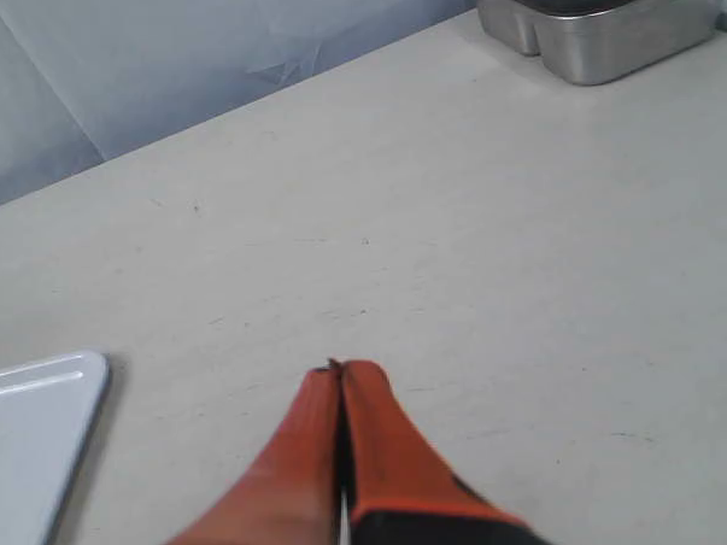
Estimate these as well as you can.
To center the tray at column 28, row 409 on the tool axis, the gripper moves 0.202 m left and 0.159 m down.
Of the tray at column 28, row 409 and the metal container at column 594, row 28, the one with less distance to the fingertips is the tray.
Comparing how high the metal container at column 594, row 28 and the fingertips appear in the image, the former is higher.
